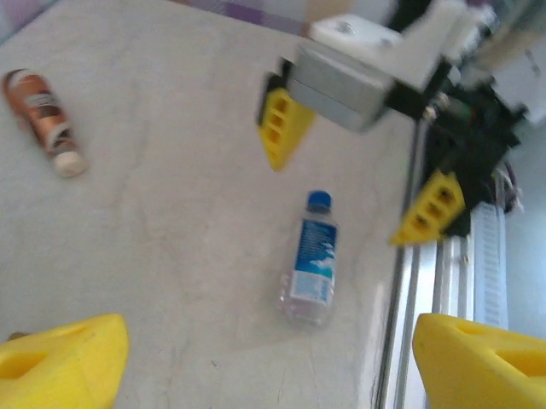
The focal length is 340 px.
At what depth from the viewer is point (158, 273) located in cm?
38.7

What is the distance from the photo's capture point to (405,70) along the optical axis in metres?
0.122

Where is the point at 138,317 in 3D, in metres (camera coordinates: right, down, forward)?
(-0.140, 0.121, 0.361)

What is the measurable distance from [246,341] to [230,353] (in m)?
0.021

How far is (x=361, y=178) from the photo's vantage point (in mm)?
484

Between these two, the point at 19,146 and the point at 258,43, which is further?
the point at 258,43

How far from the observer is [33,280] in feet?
1.220

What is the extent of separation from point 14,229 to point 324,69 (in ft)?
1.416

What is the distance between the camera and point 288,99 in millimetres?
213

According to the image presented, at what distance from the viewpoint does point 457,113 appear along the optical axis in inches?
6.65

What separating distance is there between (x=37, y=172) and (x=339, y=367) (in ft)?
1.481

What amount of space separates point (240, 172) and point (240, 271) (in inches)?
5.69

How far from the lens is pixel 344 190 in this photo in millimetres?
470

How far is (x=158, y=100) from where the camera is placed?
20.89 inches

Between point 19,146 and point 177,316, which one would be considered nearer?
point 177,316

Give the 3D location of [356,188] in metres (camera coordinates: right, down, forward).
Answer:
(0.124, -0.024, 0.473)

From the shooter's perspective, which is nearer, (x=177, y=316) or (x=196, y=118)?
(x=177, y=316)

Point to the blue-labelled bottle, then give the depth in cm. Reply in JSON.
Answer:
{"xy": [311, 268], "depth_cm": 34.7}
